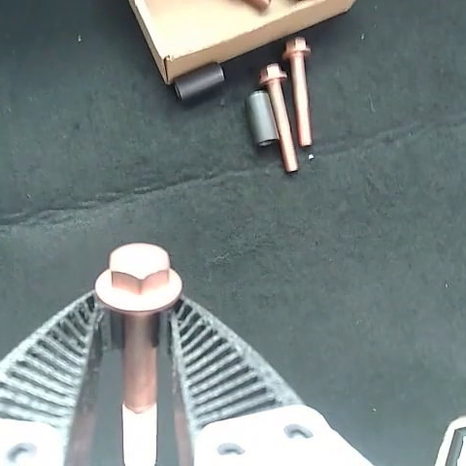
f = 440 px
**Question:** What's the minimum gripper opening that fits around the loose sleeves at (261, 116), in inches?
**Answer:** Approx. 0.7 inches

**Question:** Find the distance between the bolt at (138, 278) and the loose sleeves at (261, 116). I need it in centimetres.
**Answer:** Approx. 23.0 centimetres

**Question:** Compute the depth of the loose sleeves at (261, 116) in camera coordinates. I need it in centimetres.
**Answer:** Approx. 31.2 centimetres

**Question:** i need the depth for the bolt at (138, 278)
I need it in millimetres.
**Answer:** Approx. 112 millimetres

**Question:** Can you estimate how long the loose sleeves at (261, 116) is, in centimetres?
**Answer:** Approx. 3.9 centimetres

